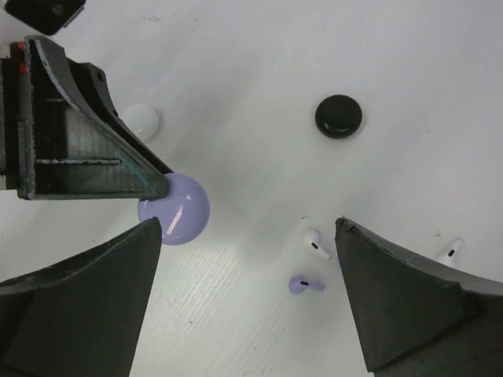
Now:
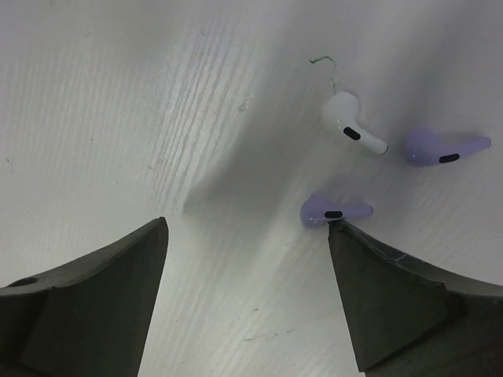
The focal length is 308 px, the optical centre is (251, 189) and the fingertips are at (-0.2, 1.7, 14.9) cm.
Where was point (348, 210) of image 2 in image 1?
[311, 283]
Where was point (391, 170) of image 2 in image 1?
[333, 269]
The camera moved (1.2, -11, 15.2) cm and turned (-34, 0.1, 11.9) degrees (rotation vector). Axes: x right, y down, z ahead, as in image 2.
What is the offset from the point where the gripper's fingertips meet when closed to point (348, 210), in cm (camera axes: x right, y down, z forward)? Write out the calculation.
Same point in image 1: (311, 283)
Lens distortion: small
Corrected for the turn = (311, 283) rotated by (34, -0.1, -11.9) degrees = (310, 81)
Shift in y = 81 - 210 = -129 px
Pixels from centre = 81 - 189 = -108 px
Depth = (focal length * move down - pixels from centre * move ahead) / shift = (308 * (-11) - (-108) * 15.2) / (-129) = (-3388 - (-1641.6)) / (-129) = -1746.4 / (-129) = 13.5 cm
Right of the camera = (x - centre x) * depth / focal length = (348 - 251) * 13.5 / 308 = 4.3 cm
Down from the camera = (y - centre y) * depth / focal length = (210 - 189) * 13.5 / 308 = 0.9 cm
Offset = (right, down, depth) - fingertips = (4.3, 0.9, 13.5) - (-0.2, 1.7, 14.9) = (4.5, -0.8, -1.4) cm
Is that point where the fingertips would close? maybe
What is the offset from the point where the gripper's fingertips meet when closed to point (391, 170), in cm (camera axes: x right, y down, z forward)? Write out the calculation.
Same point in image 1: (333, 269)
Lens distortion: small
Corrected for the turn = (333, 269) rotated by (34, -0.1, -11.9) degrees = (331, 62)
Shift in y = 62 - 170 = -108 px
Pixels from centre = 62 - 189 = -127 px
Depth = (focal length * move down - pixels from centre * move ahead) / shift = (308 * (-11) - (-127) * 15.2) / (-108) = (-3388 - (-1930.4)) / (-108) = -1457.6 / (-108) = 13.5 cm
Right of the camera = (x - centre x) * depth / focal length = (391 - 251) * 13.5 / 308 = 6.1 cm
Down from the camera = (y - centre y) * depth / focal length = (170 - 189) * 13.5 / 308 = -0.8 cm
Offset = (right, down, depth) - fingertips = (6.1, -0.8, 13.5) - (-0.2, 1.7, 14.9) = (6.3, -2.5, -1.4) cm
Is that point where the fingertips would close? no
